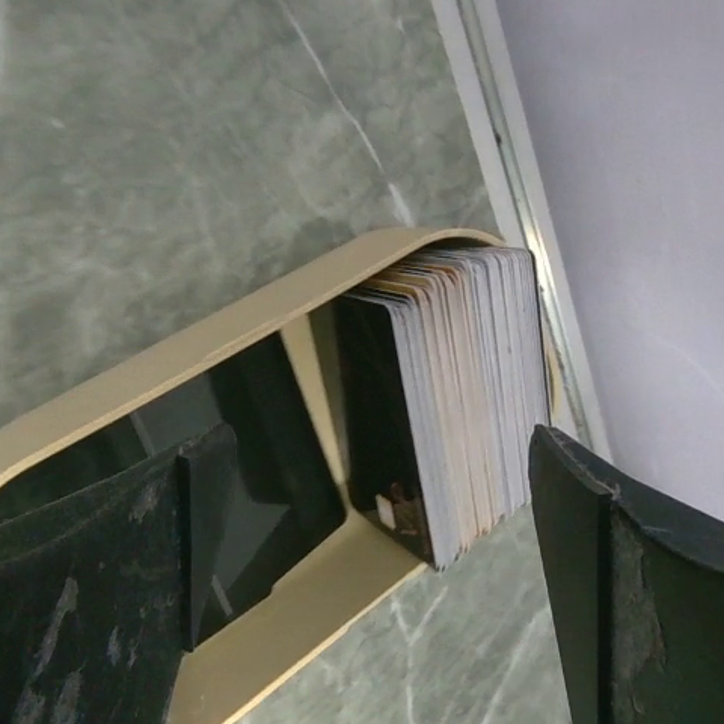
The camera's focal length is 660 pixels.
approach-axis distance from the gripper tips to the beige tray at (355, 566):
0.7 cm
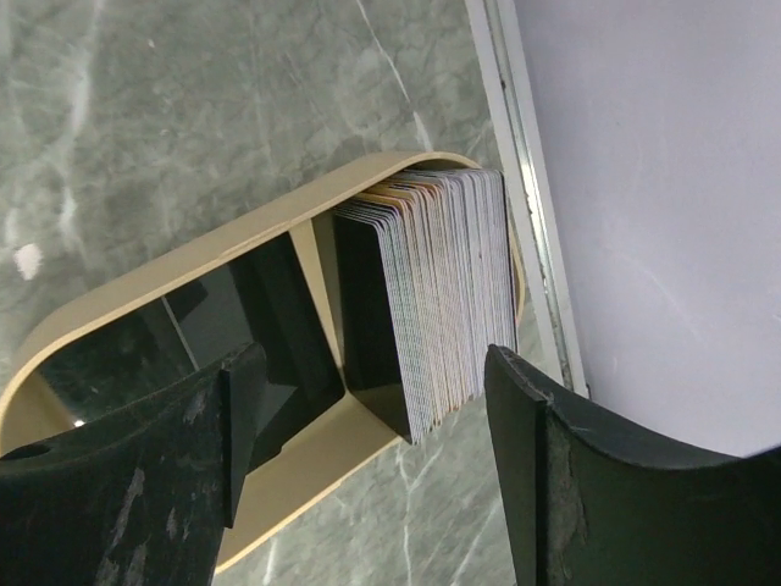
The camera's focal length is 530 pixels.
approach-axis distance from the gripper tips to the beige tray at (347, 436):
1.3 cm
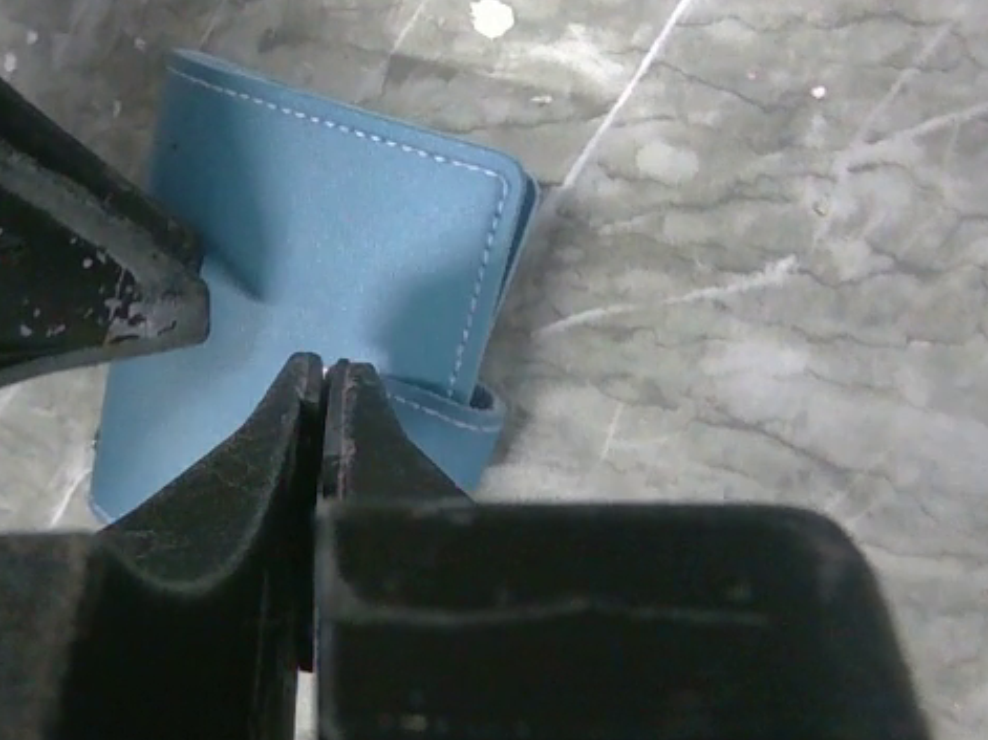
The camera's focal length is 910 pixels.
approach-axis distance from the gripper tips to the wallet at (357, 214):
2.9 cm
